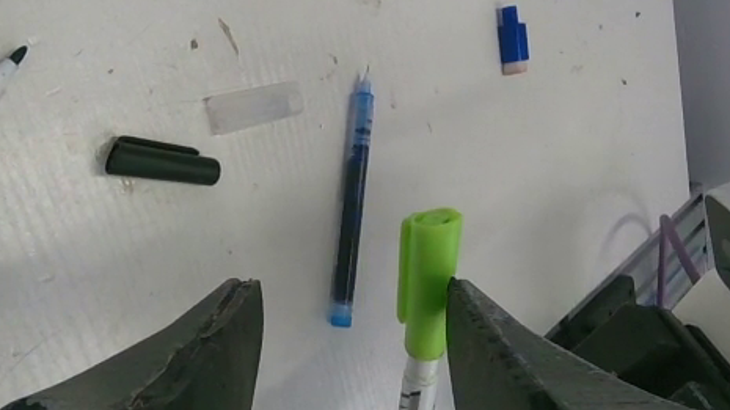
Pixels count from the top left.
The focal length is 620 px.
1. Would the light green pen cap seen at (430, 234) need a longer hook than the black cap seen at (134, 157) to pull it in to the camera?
No.
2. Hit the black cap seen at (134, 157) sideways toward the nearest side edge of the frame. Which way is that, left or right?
Left.
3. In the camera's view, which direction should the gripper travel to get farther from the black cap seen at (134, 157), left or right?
Right.
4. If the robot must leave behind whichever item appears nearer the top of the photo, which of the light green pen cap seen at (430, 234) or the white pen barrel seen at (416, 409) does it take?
The white pen barrel.
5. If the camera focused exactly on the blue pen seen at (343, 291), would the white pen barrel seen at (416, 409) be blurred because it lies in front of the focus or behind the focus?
In front of the focus.
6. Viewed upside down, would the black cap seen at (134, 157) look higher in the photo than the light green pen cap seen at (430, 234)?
No.
